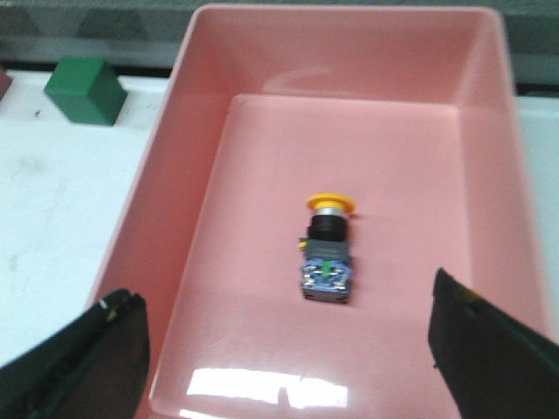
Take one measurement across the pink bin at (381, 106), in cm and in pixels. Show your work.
Actual size ~ 23.6 cm
Edge pixels: (125, 212), (529, 212)
Apparent size = 529 - 125 = 404 px
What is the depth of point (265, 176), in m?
0.385
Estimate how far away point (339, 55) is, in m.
0.373
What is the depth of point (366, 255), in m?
0.340
